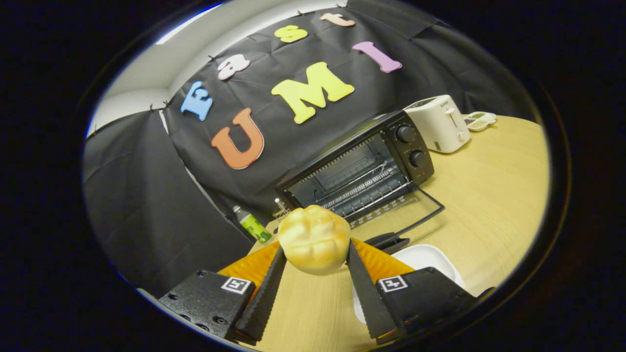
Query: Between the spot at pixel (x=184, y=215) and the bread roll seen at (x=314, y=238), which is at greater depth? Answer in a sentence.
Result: For the spot at pixel (x=184, y=215) versus the bread roll seen at (x=314, y=238), the deeper object is the spot at pixel (x=184, y=215).
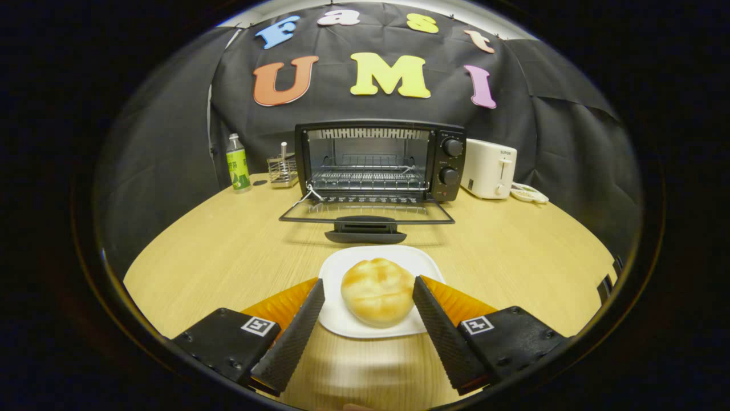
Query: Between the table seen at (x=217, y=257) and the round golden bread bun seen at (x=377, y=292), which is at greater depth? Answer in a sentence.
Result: For the table seen at (x=217, y=257) versus the round golden bread bun seen at (x=377, y=292), the deeper object is the table.
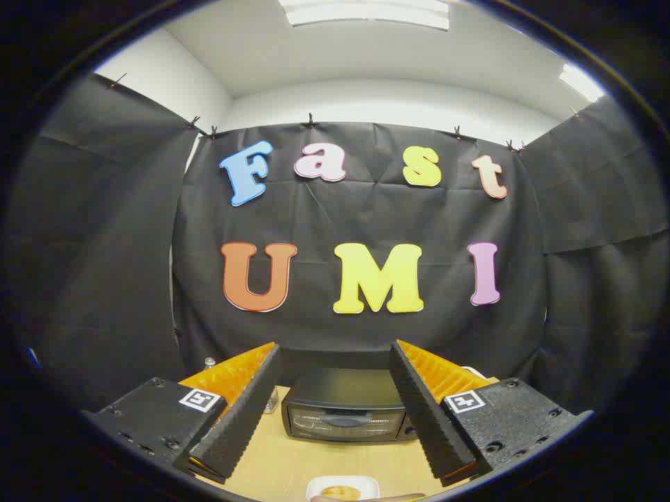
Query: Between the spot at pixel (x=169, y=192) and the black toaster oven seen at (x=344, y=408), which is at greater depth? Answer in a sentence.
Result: For the spot at pixel (x=169, y=192) versus the black toaster oven seen at (x=344, y=408), the deeper object is the spot at pixel (x=169, y=192).
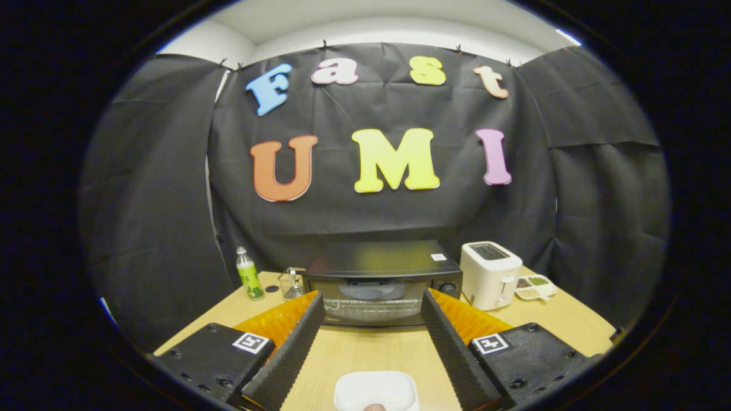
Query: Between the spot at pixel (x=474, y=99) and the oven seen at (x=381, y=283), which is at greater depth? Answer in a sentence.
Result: For the spot at pixel (x=474, y=99) versus the oven seen at (x=381, y=283), the deeper object is the spot at pixel (x=474, y=99).
